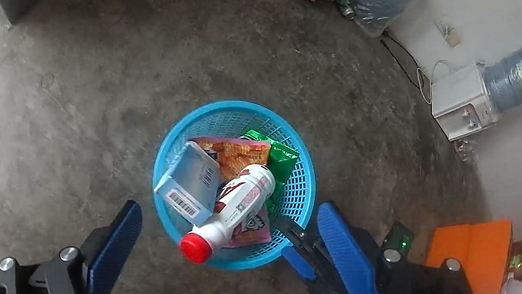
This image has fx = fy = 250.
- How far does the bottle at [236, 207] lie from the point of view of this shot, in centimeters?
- About 33.6 centimeters.
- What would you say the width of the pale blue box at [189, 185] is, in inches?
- About 3.0 inches.
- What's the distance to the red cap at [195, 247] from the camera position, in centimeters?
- About 27.6 centimeters.
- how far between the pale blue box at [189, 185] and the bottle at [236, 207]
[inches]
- About 2.9 inches.
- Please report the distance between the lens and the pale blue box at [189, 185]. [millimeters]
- About 315 millimeters.
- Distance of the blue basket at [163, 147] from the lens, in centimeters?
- About 32.4 centimeters.
